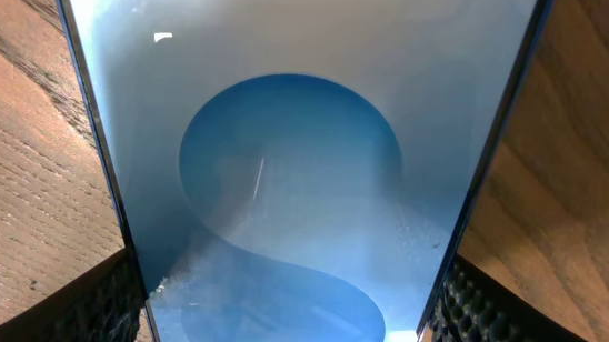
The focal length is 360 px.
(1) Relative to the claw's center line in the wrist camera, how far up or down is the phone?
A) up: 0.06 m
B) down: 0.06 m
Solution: A
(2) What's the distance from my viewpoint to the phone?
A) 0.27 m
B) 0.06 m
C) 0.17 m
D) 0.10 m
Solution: B
